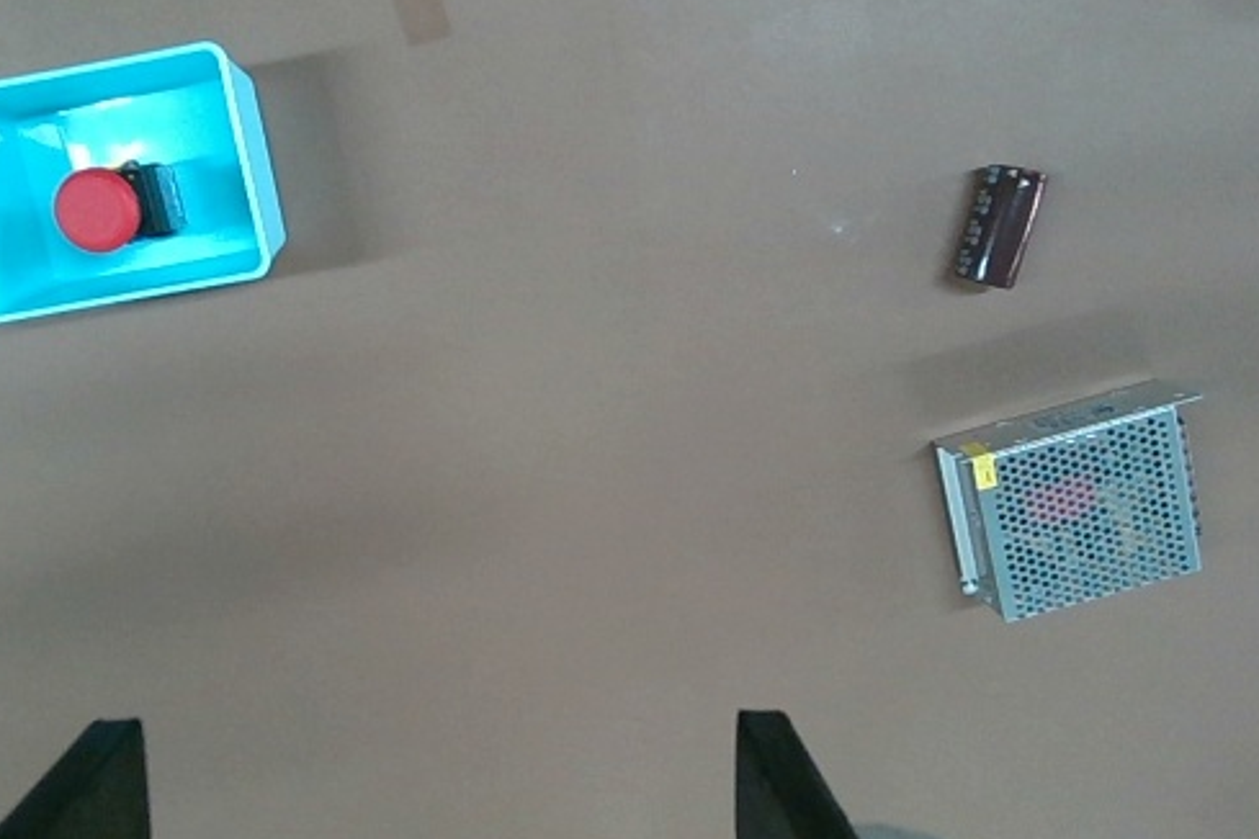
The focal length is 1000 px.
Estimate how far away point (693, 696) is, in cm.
58.7
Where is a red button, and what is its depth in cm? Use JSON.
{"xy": [99, 209], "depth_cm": 44.9}
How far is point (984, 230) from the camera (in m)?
0.516
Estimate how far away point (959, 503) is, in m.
0.551
